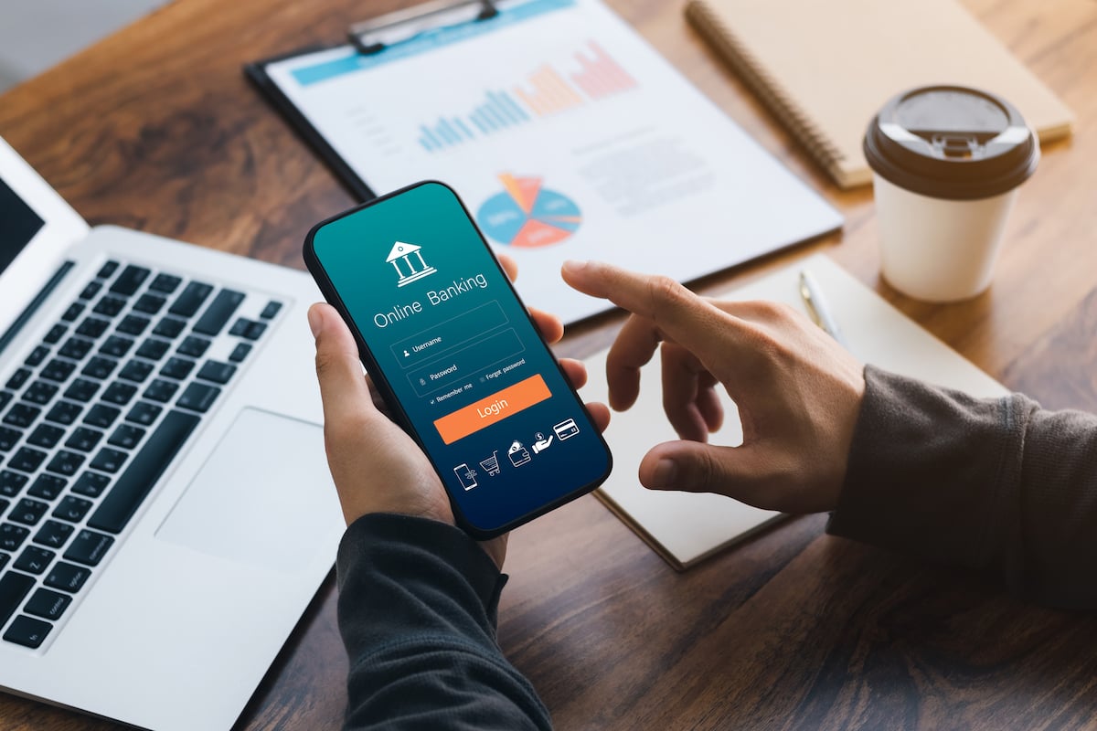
The distance between the camera and the keyboard key located at (143, 472) comes out to 706 mm.
The real-world width of the smartphone is close to 74 mm.
Setting the smartphone against the keyboard key located at (143, 472), the bigger one is the smartphone.
Based on the photo, the length of the plastic coffee lid is estimated at 84 mm.
The longest measurement of the coffee cup located at (947, 187) is around 105 mm.
Along the camera's viewing axis, the coffee cup located at (947, 187) is 729 mm out.
